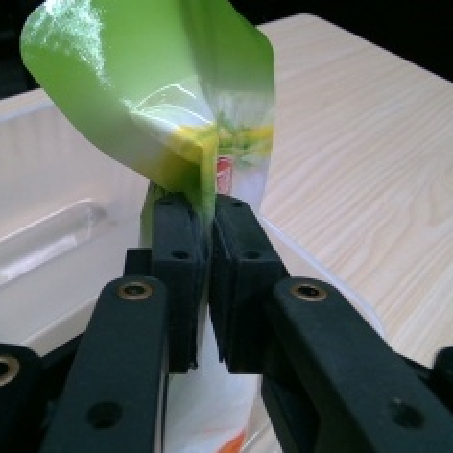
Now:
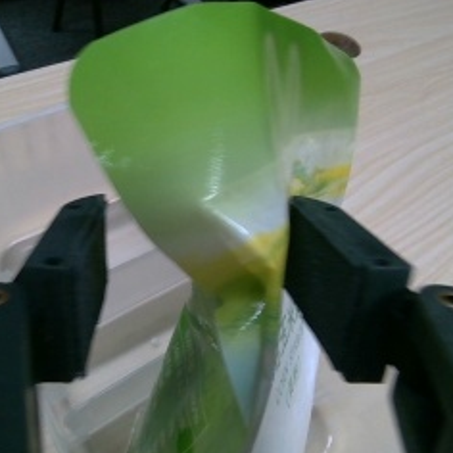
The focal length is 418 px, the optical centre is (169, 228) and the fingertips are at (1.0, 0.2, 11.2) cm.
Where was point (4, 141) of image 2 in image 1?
out of view
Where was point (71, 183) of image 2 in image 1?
[14, 199]
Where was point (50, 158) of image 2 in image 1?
out of view
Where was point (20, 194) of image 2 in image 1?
out of view
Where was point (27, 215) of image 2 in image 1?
out of view
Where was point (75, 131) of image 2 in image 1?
[13, 146]
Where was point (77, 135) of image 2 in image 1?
[15, 150]
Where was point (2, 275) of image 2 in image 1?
out of view
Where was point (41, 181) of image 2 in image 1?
out of view
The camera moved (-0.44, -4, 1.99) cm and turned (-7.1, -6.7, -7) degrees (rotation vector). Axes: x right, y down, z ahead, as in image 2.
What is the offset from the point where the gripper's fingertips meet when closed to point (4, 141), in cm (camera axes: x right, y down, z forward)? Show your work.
In image 1: out of view, so can't triangulate
Depth by eye: about 22.5 cm
Right of the camera = (x - centre x) * depth / focal length = (4 - 169) * 22.5 / 418 = -8.9 cm
Down from the camera = (y - centre y) * depth / focal length = (141 - 228) * 22.5 / 418 = -4.7 cm
Offset = (right, down, depth) - fingertips = (-8.9, -4.7, 22.5) - (1.0, 0.2, 11.2) = (-9.9, -4.9, 11.3) cm
Between the fingers? no
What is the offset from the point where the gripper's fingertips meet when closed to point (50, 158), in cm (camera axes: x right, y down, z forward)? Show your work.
In image 1: out of view, so can't triangulate
Depth by eye: about 25.2 cm
Right of the camera = (x - centre x) * depth / focal length = (50 - 169) * 25.2 / 418 = -7.2 cm
Down from the camera = (y - centre y) * depth / focal length = (158 - 228) * 25.2 / 418 = -4.2 cm
Offset = (right, down, depth) - fingertips = (-7.2, -4.2, 25.2) - (1.0, 0.2, 11.2) = (-8.2, -4.4, 14.0) cm
Between the fingers? no
